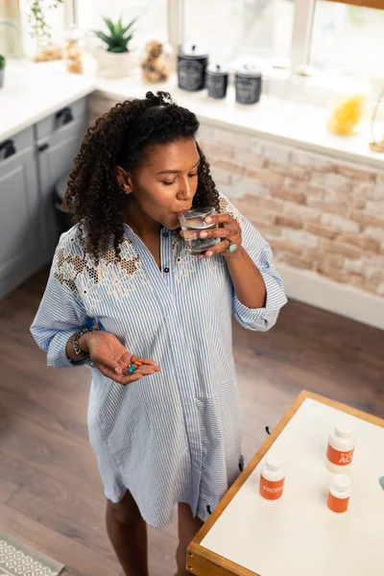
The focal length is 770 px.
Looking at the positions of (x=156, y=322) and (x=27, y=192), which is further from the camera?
(x=27, y=192)

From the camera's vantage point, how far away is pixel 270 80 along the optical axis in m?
3.64

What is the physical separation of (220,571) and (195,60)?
256 centimetres

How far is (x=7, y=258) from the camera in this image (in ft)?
11.6

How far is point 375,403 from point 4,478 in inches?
57.3

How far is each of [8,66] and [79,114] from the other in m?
0.47

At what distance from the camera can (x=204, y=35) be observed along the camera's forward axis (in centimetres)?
380

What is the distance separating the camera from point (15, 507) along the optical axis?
2629 mm

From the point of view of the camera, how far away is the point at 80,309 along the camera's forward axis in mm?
1741

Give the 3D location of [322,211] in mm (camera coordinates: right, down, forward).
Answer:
(568, -333, 3363)

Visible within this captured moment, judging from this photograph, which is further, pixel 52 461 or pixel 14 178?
pixel 14 178

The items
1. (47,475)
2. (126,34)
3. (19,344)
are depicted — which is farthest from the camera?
(126,34)

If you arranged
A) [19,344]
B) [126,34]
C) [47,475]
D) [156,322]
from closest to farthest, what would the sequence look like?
[156,322] < [47,475] < [19,344] < [126,34]

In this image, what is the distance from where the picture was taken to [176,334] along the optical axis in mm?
1681

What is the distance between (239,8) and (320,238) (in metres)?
1.15

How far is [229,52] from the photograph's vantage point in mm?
3768

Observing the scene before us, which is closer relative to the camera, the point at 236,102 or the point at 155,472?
the point at 155,472

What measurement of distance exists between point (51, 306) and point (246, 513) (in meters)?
0.64

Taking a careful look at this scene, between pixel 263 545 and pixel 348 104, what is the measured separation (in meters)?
2.17

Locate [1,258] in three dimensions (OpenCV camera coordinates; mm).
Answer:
(-866, -133, 3502)

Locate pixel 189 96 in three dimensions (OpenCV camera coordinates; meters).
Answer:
(-0.01, -0.90, 3.63)

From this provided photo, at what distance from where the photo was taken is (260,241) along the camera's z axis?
1.79 meters

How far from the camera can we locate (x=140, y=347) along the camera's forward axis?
66.7 inches
